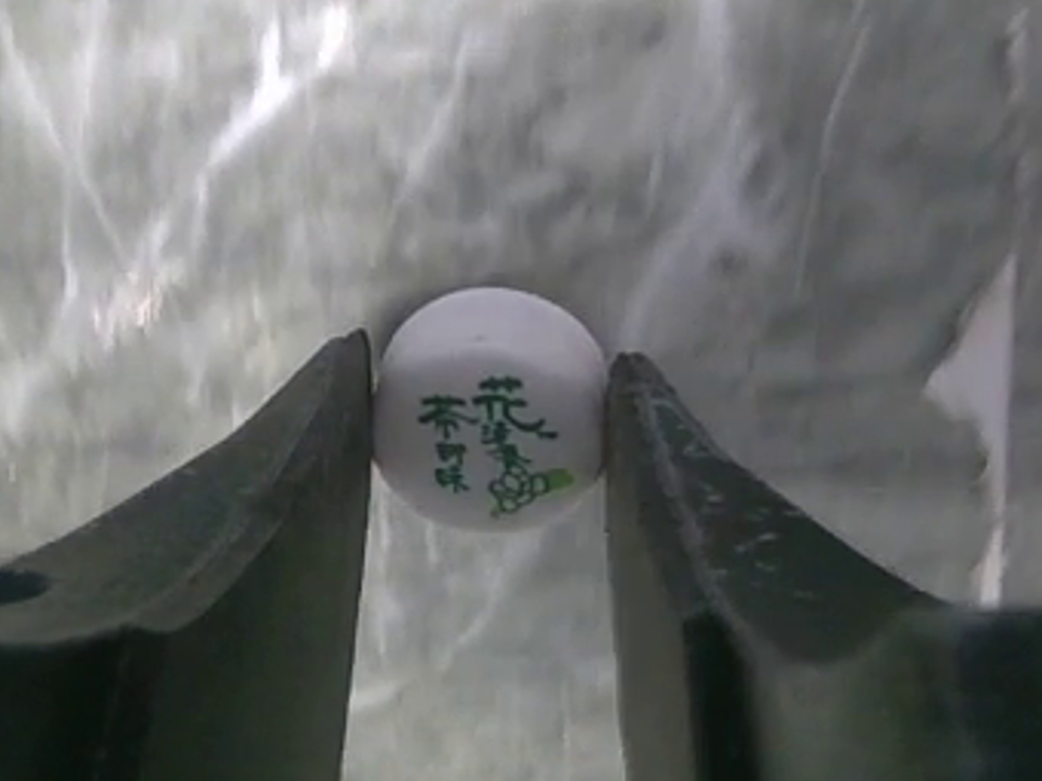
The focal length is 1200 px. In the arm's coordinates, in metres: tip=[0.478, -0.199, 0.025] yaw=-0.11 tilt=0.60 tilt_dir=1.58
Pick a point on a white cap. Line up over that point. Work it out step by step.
White cap: pixel (494, 378)
Where the gripper would land: (500, 373)
Gap right in the picture ≈ 0.001 m
Gap up in the picture ≈ 0.002 m
Picture right, in the arm's axes = (cos(yaw), sin(yaw)) = (cos(-0.11), sin(-0.11)) = (0.994, -0.110)
Picture up, in the arm's axes = (-sin(yaw), cos(yaw)) = (0.110, 0.994)
Move = gap right * picture right + gap up * picture up = 0.001 * (0.994, -0.110) + 0.002 * (0.110, 0.994) = (0.001, 0.002) m
Goal = tip + move = (0.478, -0.199) + (0.001, 0.002) = (0.479, -0.197) m
Distance to move = sqrt(0.001^2 + 0.002^2) = 0.002 m
Already lined up (within 0.02 m)? 0.002 < 0.02, so yes
